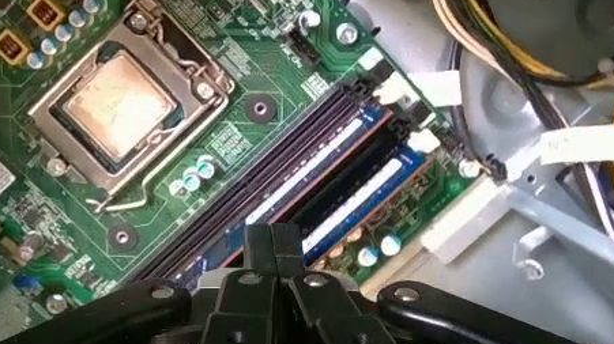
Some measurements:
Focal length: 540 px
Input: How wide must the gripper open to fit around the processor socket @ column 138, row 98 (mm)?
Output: About 67 mm.
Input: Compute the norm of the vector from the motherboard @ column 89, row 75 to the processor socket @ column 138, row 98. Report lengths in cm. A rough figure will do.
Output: About 2 cm.
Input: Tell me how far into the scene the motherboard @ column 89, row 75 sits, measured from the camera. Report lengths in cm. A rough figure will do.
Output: About 20 cm.
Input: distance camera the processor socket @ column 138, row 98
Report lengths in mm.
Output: About 201 mm.
